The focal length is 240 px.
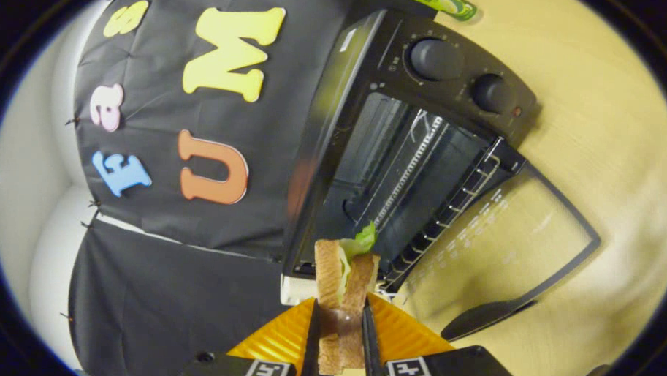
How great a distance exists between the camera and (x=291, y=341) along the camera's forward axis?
81 millimetres

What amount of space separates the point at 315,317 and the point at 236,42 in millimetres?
775

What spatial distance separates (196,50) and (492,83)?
0.813 meters

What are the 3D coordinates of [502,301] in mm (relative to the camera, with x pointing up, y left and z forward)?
(-134, -178, 170)

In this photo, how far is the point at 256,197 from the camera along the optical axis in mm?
819

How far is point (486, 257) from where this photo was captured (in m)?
0.219

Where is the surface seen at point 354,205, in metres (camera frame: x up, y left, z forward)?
(-0.036, -0.039, 0.436)

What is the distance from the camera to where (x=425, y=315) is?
0.922ft

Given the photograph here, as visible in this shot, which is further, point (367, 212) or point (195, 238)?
point (195, 238)

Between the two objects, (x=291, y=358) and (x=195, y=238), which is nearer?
(x=291, y=358)

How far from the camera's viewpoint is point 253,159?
0.748 metres

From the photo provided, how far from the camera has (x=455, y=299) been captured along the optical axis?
240 mm

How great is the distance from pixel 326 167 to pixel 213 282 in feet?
2.994

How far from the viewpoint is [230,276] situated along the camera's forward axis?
2.807 feet

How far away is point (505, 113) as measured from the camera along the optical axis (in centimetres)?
15.5

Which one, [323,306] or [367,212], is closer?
[323,306]

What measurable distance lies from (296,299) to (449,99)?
1.720 feet
